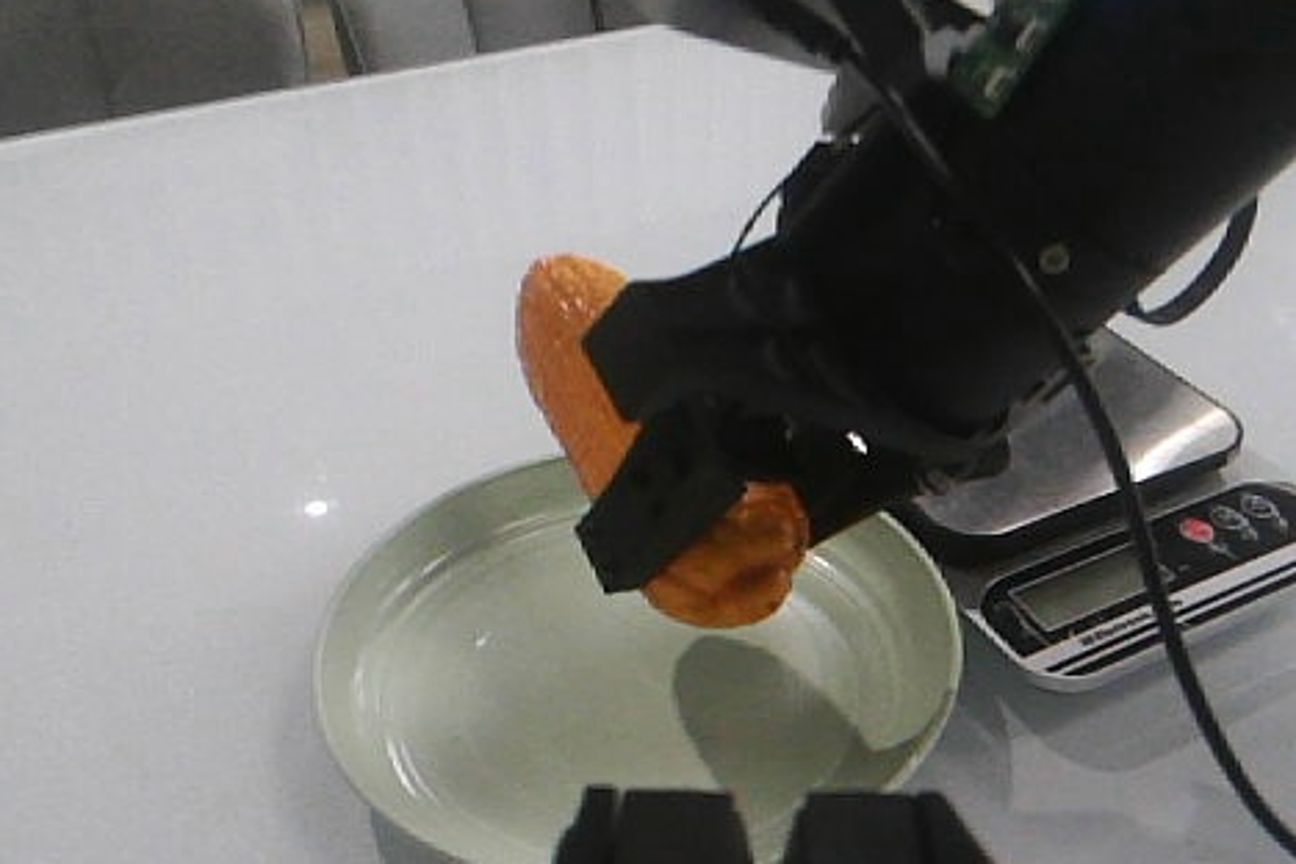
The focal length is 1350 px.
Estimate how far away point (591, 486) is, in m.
0.37
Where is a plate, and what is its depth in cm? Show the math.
Location: (488, 685)
Opposite edges: (323, 631), (931, 740)
Apparent span = √((931 - 323)² + (740 - 631)²) = 618 px
True span ≈ 18.9 cm
Distance = focal length × true span / apparent span = 1350 × 18.9 / 618 = 41.3 cm
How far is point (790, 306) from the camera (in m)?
0.29
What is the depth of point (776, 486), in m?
0.34
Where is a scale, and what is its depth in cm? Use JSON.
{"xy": [1031, 544], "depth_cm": 45.5}
